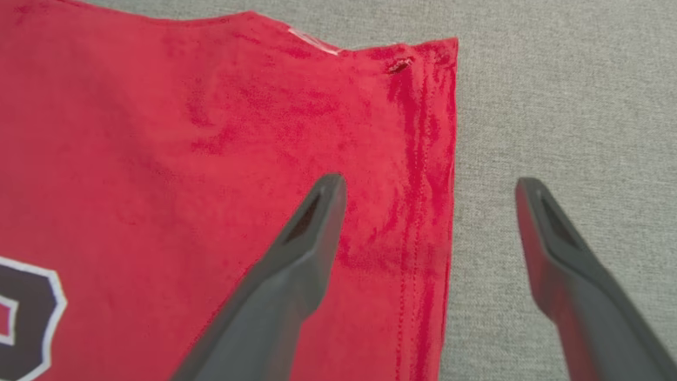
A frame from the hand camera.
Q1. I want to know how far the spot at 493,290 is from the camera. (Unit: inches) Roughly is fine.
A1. 7 inches from the camera.

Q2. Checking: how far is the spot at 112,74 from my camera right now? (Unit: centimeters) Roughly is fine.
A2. 21 centimeters, roughly.

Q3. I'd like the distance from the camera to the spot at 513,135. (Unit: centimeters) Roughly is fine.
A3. Around 19 centimeters.

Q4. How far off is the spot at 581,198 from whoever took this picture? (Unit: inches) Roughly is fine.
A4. The camera is 7 inches from the spot at 581,198.

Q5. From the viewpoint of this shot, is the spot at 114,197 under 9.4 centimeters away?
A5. No

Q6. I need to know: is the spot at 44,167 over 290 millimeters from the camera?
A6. No

